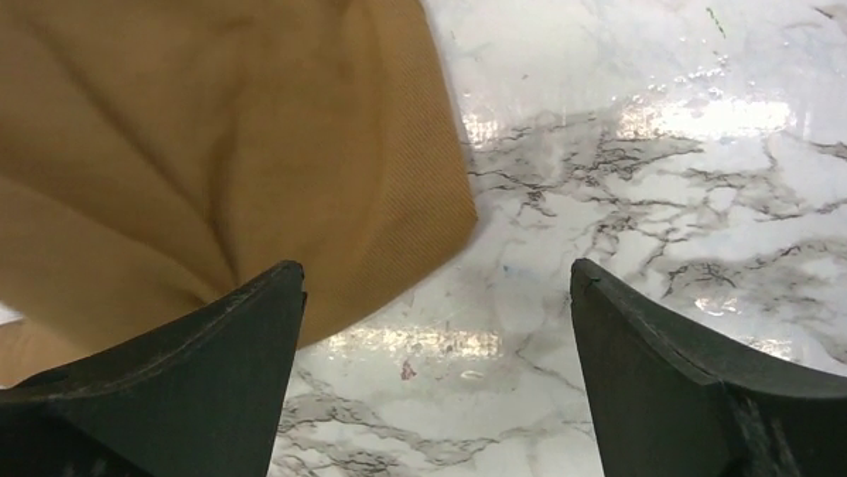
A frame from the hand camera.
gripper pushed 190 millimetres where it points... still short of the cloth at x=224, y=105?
Nope.

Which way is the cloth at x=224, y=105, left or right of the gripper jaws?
Left!

